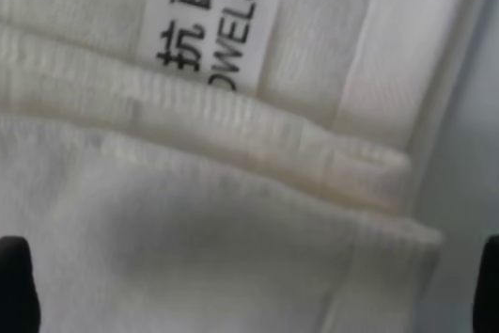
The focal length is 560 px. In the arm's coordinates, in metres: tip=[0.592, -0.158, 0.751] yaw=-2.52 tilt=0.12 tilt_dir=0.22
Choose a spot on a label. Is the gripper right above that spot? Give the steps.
Label: at (213, 13)
Where the gripper would land: (256, 222)
Gap right in the picture ≈ -0.011 m
Gap up in the picture ≈ 0.047 m
Picture right, in the arm's axes = (cos(yaw), sin(yaw)) = (cos(-2.52), sin(-2.52)) = (-0.813, -0.582)
Picture up, in the arm's axes = (-sin(yaw), cos(yaw)) = (0.582, -0.813)
Move = gap right · picture right + gap up · picture up = -0.011 · (-0.813, -0.582) + 0.047 · (0.582, -0.813) = (0.036, -0.032) m
New position = tip + move = (0.592, -0.158) + (0.036, -0.032) = (0.628, -0.190) m
Length of the move = √(0.036² + (-0.032)²) = 0.048 m
Lined up (within 0.02 m)? 0.048 ≥ 0.02, so no
